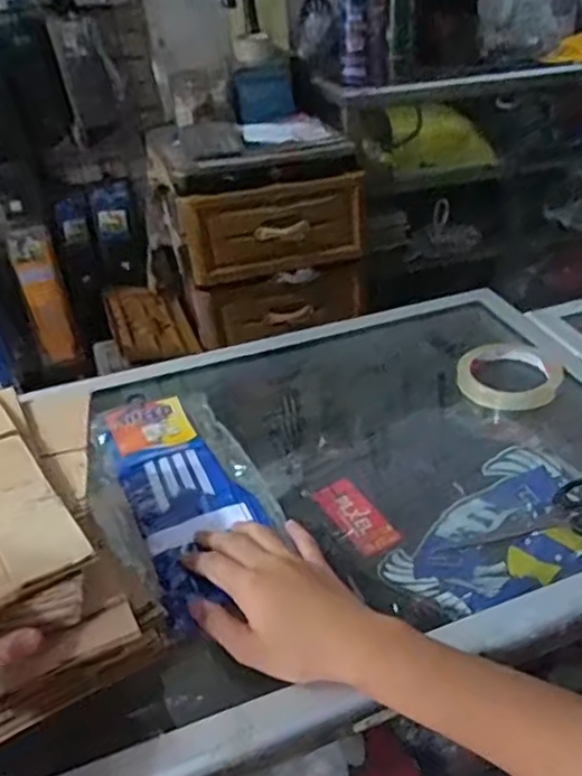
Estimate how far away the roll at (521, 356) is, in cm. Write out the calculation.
Edges: (456, 377), (564, 377)
Physical size ≈ 10.4 cm
Size in the image = 564 - 456 = 108 px
Focal length ≈ 710 px
Distance from the camera = focal length × physical size / size in the image = 710 × 10.4 / 108 = 68.4 cm
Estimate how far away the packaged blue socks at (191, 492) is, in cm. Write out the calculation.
Edges: (95, 415), (229, 602)
Physical size ≈ 17.8 cm
Size in the image = √((229 - 95)² + (602 - 415)²) = 230 px
Distance from the camera = focal length × physical size / size in the image = 710 × 17.8 / 230 = 54.9 cm
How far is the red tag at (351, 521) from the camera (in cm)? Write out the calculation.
Edges: (327, 485), (389, 550)
Physical size ≈ 8.4 cm
Size in the image = √((389 - 327)² + (550 - 485)²) = 90 px
Distance from the camera = focal length × physical size / size in the image = 710 × 8.4 / 90 = 66.3 cm
